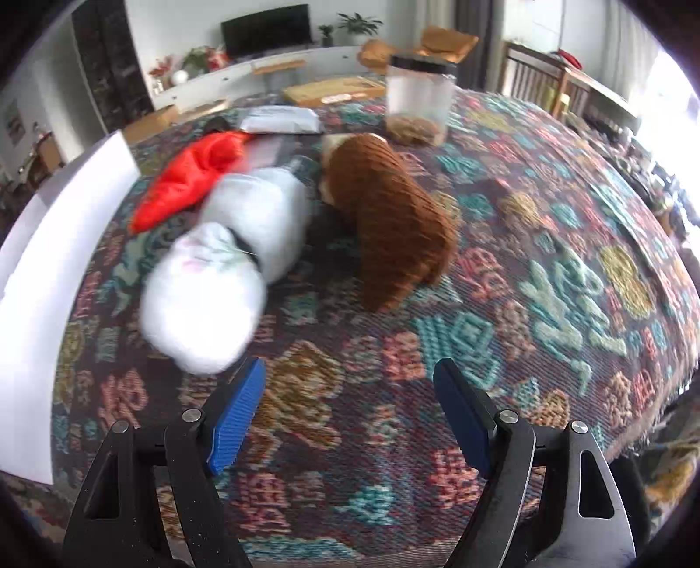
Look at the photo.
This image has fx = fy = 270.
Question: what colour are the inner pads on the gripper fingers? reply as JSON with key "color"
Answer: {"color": "blue"}

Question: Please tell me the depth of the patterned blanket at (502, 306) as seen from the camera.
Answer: 16.0cm.

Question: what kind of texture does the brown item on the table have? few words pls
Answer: bumpy, ridged fabric

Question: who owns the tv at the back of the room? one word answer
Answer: Unknown

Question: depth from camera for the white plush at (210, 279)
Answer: 12.6cm.

